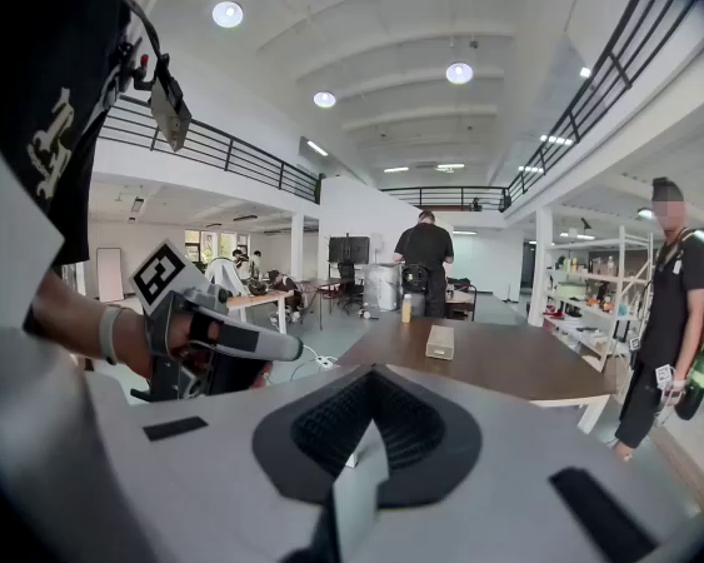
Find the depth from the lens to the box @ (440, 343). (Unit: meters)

approximately 0.773 meters

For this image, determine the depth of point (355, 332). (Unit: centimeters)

approximately 292.8 centimeters

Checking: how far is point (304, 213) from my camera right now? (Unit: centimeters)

approximately 519.4 centimeters

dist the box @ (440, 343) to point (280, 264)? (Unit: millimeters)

approximately 8490 millimeters

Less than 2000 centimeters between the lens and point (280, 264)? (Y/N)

Y

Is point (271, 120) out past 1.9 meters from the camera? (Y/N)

Y

